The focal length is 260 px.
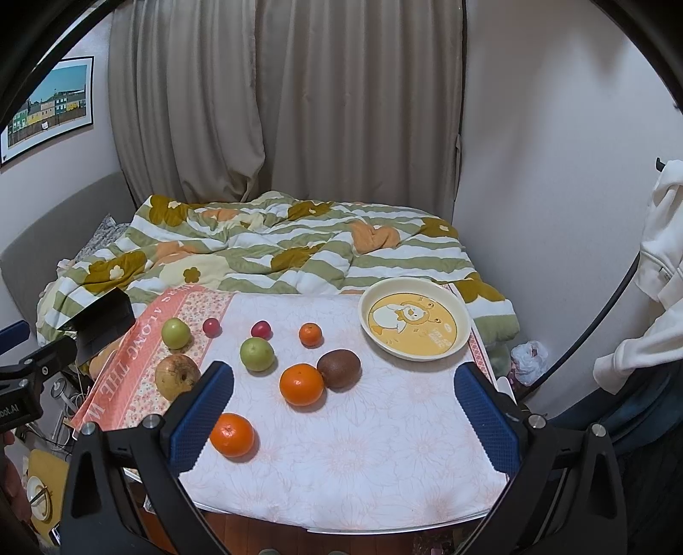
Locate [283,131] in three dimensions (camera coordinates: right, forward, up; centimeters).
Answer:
(-32.5, 122.2, 87.7)

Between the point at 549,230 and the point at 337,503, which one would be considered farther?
the point at 549,230

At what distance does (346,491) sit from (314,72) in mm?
1621

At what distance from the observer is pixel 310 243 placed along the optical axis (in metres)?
1.03

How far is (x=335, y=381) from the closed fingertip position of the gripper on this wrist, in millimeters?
231

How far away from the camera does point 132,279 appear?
33.12 inches

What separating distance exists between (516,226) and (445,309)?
0.66 meters

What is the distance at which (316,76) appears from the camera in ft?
3.44

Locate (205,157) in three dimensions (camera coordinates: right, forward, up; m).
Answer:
(-0.776, 1.198, 0.761)

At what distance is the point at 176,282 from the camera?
2.642 feet

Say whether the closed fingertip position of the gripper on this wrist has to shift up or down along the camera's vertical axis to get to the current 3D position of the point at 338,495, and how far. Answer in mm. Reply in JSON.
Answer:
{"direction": "down", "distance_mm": 199}

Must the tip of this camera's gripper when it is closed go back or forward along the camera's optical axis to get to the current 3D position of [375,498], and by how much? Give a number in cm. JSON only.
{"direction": "forward", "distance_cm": 10.4}

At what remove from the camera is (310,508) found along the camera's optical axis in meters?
0.22

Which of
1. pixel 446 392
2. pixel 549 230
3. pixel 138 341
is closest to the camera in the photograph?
pixel 446 392

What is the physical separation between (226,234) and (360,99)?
0.97 metres

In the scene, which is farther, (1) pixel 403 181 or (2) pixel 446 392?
(1) pixel 403 181

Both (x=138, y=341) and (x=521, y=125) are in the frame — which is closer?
(x=138, y=341)

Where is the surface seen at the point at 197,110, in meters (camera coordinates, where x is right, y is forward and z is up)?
(-0.799, 1.019, 0.998)

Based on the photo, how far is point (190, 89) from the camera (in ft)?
3.07

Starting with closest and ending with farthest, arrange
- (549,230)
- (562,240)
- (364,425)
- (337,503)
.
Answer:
(337,503) < (364,425) < (562,240) < (549,230)

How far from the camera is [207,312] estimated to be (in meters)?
0.47

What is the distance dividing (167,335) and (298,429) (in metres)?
0.27

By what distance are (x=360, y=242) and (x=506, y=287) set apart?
636mm

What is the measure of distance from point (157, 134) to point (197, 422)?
177.1 cm

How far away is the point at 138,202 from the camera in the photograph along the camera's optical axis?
130.4 cm

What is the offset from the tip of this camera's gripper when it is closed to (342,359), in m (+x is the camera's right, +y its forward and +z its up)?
(-0.002, 0.225, -0.057)

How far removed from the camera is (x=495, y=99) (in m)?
0.78
